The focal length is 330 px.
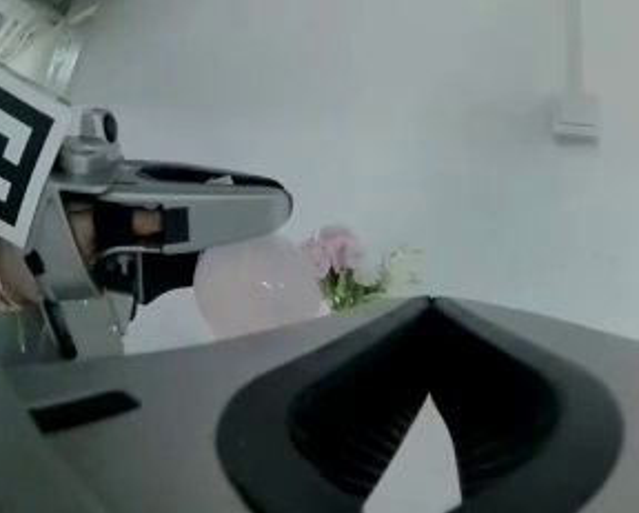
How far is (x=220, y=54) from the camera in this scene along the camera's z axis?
1.079m

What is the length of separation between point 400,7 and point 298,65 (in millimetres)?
341

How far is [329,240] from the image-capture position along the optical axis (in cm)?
50.8

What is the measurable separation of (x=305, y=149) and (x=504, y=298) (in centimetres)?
59.8

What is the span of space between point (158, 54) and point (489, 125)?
1.485 m

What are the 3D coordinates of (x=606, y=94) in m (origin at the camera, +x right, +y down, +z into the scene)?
(0.552, -0.281, 0.433)

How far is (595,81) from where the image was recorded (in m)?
0.441

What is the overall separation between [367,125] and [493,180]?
13.06 inches

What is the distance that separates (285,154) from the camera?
2.952 feet

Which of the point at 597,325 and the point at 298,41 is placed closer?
the point at 597,325

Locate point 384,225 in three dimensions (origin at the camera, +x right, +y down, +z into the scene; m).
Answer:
(0.142, -0.065, 0.741)

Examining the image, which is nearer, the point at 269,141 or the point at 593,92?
the point at 593,92

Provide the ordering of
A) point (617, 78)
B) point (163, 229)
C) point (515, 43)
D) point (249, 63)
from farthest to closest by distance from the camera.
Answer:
1. point (249, 63)
2. point (515, 43)
3. point (617, 78)
4. point (163, 229)

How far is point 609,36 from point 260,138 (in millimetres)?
945

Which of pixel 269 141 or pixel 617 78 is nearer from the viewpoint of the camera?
pixel 617 78

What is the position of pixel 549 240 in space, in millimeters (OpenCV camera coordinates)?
(424, -3, 545)

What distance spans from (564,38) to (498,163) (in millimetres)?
322

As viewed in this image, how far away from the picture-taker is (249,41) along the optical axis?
99.4 cm

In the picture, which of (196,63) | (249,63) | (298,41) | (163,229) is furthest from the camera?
(196,63)

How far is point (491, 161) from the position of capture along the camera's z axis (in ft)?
1.942

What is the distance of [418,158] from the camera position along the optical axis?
683mm

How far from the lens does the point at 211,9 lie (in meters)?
1.139

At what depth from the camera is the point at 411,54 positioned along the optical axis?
669 millimetres
